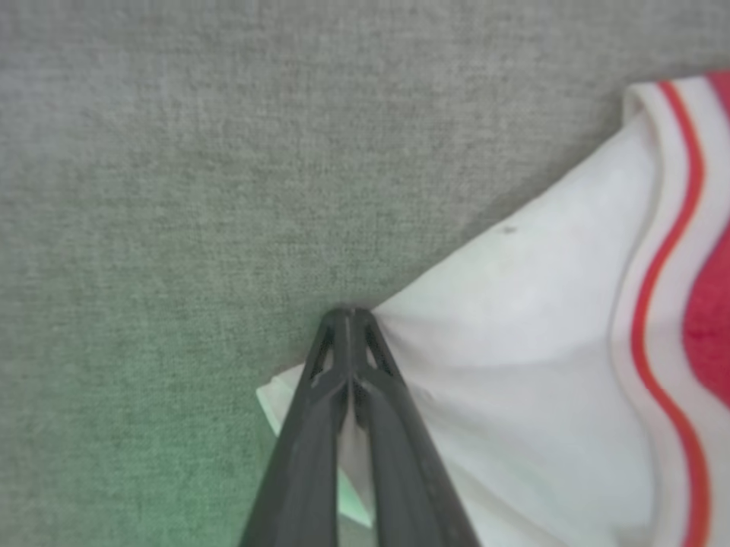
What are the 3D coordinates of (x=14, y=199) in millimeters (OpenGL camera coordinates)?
(-84, 18, -83)

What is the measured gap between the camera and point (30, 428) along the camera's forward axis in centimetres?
9.1

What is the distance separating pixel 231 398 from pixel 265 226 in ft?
0.147

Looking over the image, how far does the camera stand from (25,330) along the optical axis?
0.287 feet

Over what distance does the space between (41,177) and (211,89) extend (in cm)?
4.6

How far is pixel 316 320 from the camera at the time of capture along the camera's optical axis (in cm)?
9.4

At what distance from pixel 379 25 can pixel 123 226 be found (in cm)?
7.8

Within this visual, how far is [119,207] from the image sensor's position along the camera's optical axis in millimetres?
86

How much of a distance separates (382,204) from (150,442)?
3.35 inches

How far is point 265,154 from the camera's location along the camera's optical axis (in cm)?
8.8

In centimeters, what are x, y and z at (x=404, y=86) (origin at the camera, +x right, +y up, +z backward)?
(1.0, 4.5, -8.9)

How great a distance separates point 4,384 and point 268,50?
0.106 meters

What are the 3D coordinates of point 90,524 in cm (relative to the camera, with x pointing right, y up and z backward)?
(-7.5, -6.8, -9.7)

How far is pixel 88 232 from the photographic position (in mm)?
86

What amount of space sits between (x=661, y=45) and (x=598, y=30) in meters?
0.019

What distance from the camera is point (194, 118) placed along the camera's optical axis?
8.5cm

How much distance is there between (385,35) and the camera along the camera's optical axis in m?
0.088

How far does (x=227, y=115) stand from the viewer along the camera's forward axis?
0.281ft
